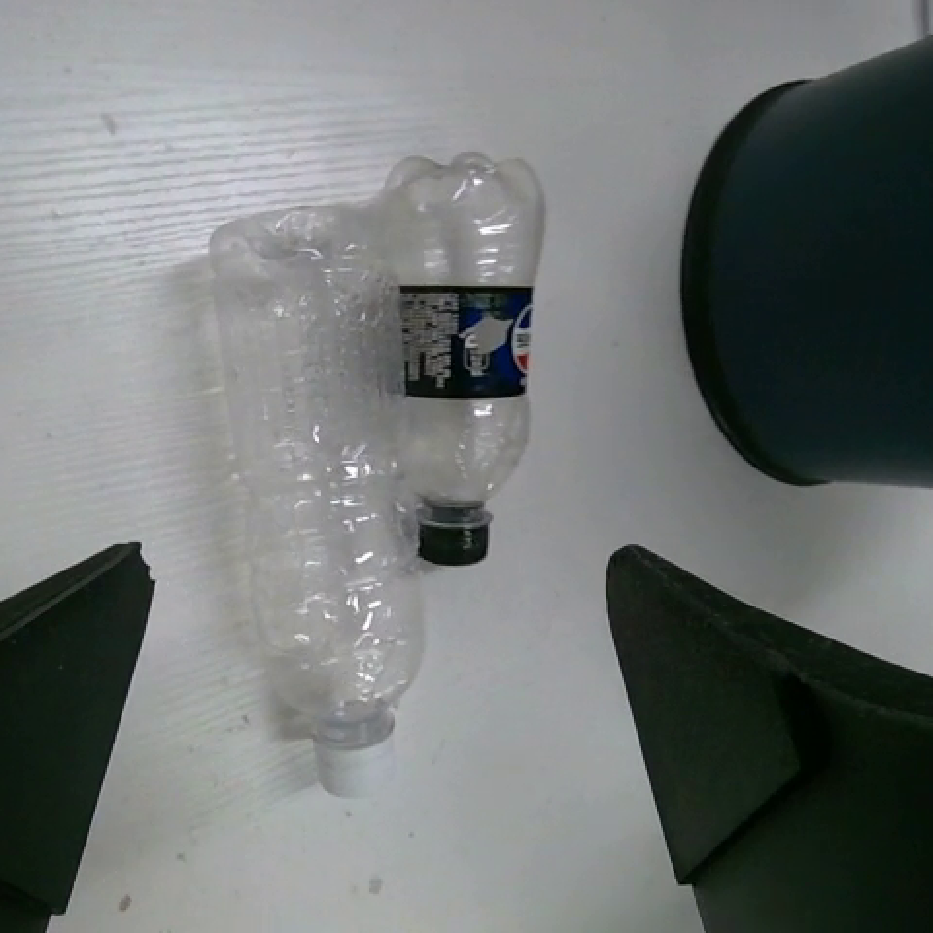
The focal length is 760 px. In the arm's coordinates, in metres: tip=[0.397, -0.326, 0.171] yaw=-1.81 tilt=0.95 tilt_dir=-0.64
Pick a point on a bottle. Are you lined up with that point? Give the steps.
Bottle: at (308, 300)
Going straight down, the gripper lands at: (195, 505)
Gap right in the image ≈ 0.026 m
Gap up in the image ≈ 0.069 m
Image right, in the arm's axes = (cos(yaw), sin(yaw)) = (cos(-1.81), sin(-1.81)) = (-0.237, -0.972)
Image up, in the arm's axes = (-sin(yaw), cos(yaw)) = (0.972, -0.237)
Move = gap right · image right + gap up · image up = 0.026 · (-0.237, -0.972) + 0.069 · (0.972, -0.237) = (0.061, -0.042) m
Goal = tip + move = (0.397, -0.326) + (0.061, -0.042) = (0.458, -0.368) m
Distance to move = √(0.061² + (-0.042)²) = 0.074 m
Lined up (within 0.02 m)? 0.074 ≥ 0.02, so no
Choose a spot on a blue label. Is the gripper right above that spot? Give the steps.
Blue label: at (467, 335)
Going straight down, the gripper lands at: (195, 505)
Gap right in the image ≈ 0.084 m
Gap up in the image ≈ 0.061 m
Image right, in the arm's axes = (cos(yaw), sin(yaw)) = (cos(-1.81), sin(-1.81)) = (-0.237, -0.972)
Image up, in the arm's axes = (-sin(yaw), cos(yaw)) = (0.972, -0.237)
Move = gap right · image right + gap up · image up = 0.084 · (-0.237, -0.972) + 0.061 · (0.972, -0.237) = (0.039, -0.096) m
Goal = tip + move = (0.397, -0.326) + (0.039, -0.096) = (0.436, -0.422) m
Distance to move = √(0.039² + (-0.096)²) = 0.104 m
Lined up (within 0.02 m)? 0.104 ≥ 0.02, so no
